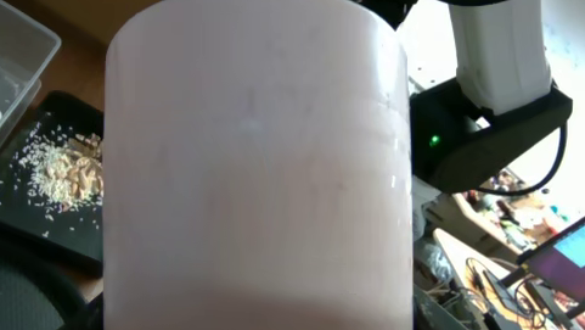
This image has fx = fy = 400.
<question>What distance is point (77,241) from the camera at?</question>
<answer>roughly 48.7 centimetres</answer>
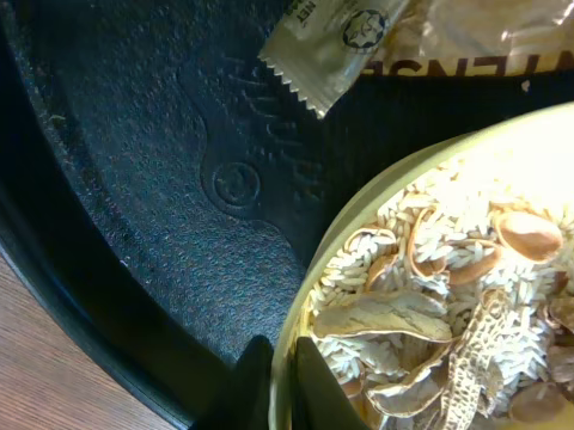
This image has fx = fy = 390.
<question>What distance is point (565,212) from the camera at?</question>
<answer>roughly 10.0 centimetres</answer>
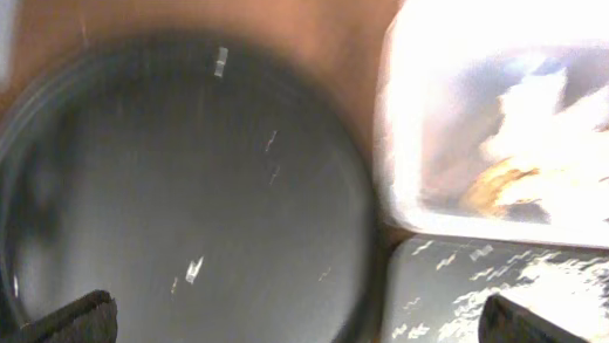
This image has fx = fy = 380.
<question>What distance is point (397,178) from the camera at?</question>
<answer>roughly 31.2 centimetres</answer>
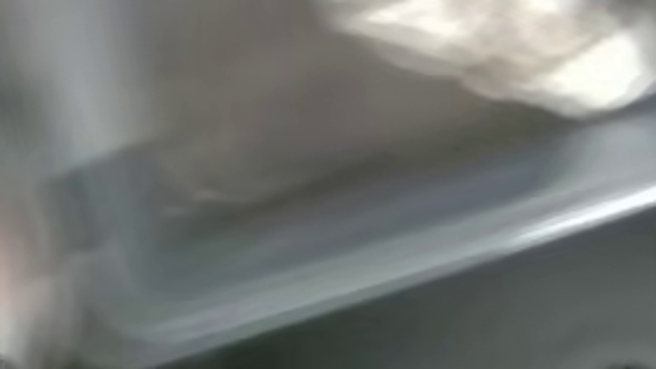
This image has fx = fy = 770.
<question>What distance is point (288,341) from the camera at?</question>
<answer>roughly 29.4 centimetres</answer>
